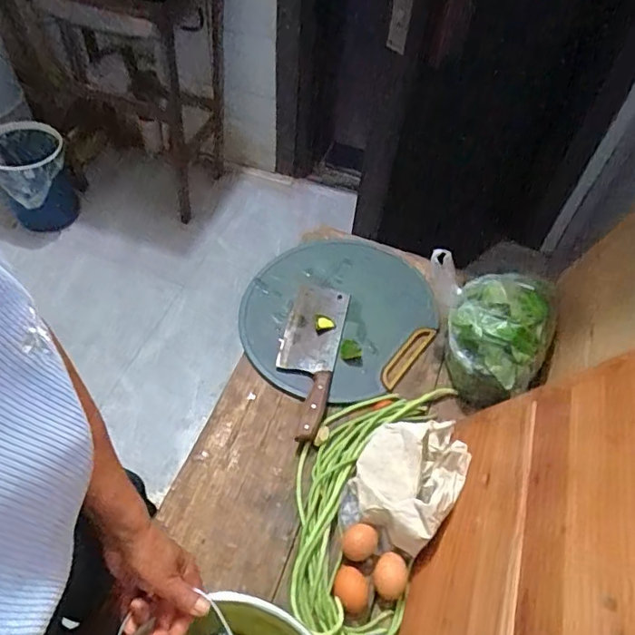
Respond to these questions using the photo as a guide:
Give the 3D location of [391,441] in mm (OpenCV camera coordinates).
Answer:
(101, 169, 733)

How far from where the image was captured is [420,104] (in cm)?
101.8

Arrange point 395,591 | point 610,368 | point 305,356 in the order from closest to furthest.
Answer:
point 610,368 < point 395,591 < point 305,356

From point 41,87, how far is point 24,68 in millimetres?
80

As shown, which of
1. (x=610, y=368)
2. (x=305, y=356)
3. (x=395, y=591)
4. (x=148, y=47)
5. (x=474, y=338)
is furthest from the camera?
(x=148, y=47)

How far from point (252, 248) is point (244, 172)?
1.388 feet

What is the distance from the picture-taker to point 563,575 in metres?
0.486

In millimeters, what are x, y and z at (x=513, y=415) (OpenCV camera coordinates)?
(250, 124, 684)

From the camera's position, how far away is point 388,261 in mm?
1014

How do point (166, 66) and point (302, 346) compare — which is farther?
point (166, 66)

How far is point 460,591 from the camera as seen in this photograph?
1.968 ft

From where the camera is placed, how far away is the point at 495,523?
608 millimetres

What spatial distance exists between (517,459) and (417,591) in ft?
0.663

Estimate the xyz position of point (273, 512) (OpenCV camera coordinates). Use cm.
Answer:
(-6.1, 26.8, 74.1)

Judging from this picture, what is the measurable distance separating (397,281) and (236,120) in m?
1.211

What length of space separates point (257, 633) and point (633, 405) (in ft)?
1.562

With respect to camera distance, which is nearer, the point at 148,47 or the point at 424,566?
the point at 424,566

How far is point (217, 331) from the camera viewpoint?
1549 millimetres

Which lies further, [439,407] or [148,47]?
[148,47]

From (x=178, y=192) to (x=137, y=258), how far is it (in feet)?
0.941

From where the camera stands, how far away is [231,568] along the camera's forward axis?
69.3cm

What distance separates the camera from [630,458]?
1.659ft

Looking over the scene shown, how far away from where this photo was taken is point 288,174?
6.667 feet
